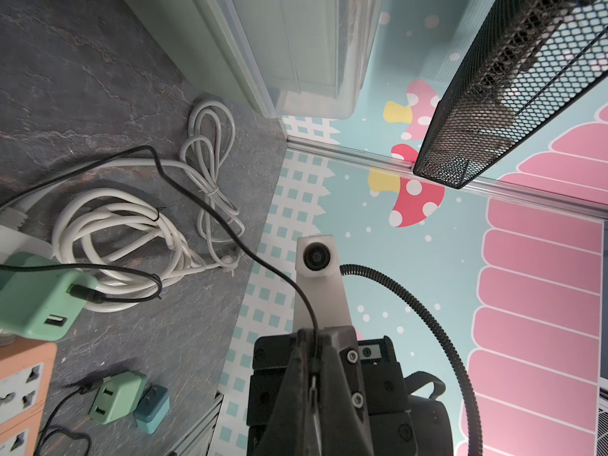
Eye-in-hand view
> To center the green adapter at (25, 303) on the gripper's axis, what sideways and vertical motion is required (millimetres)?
left: 171, then down: 20
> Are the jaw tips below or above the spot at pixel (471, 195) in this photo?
below
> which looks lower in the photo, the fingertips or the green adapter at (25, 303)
the fingertips
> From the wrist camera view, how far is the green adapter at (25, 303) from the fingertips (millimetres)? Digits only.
180
